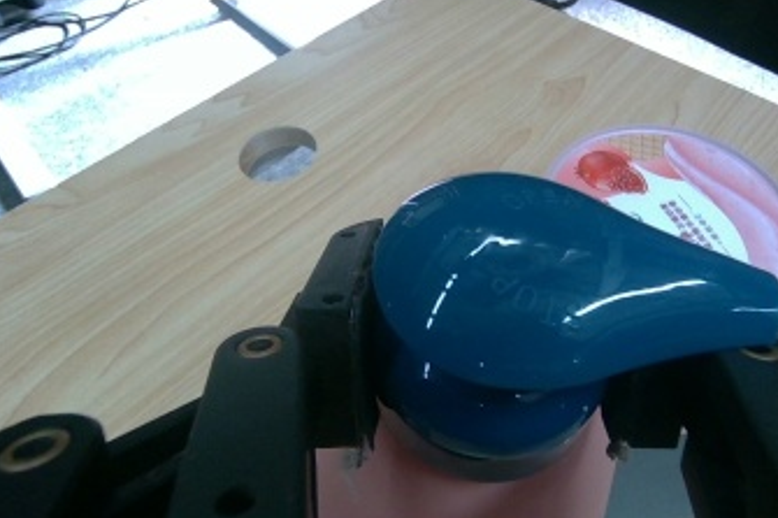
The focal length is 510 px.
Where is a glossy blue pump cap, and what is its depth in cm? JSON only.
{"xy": [542, 296], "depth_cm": 7.1}
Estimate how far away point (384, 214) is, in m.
0.290
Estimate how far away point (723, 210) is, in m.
0.191
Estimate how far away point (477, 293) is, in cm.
7.2
